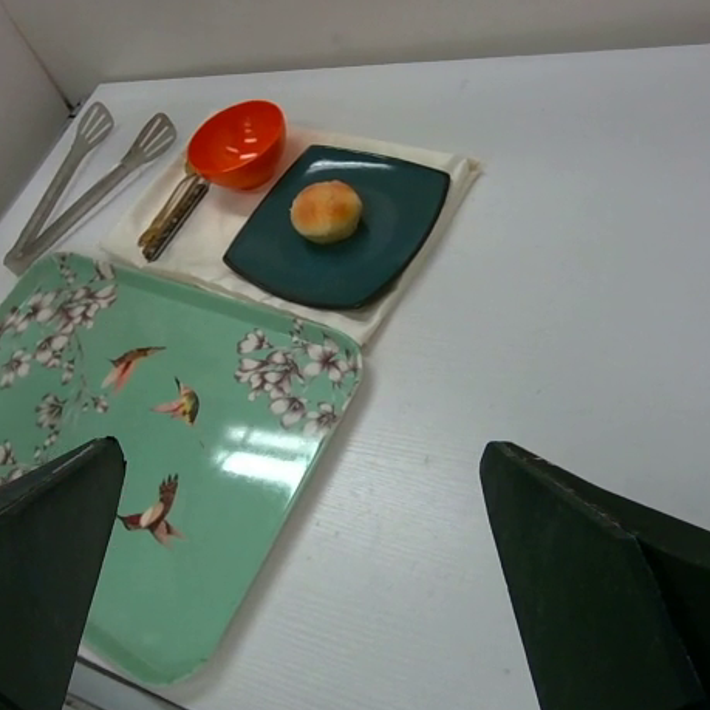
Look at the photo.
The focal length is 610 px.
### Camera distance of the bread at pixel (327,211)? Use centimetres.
Its depth is about 55.4 centimetres.

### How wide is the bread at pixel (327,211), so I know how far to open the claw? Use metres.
It measures about 0.065 metres.

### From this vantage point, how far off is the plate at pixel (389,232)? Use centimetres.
Approximately 55.5 centimetres.

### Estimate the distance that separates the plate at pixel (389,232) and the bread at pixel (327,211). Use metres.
My estimate is 0.060 metres.

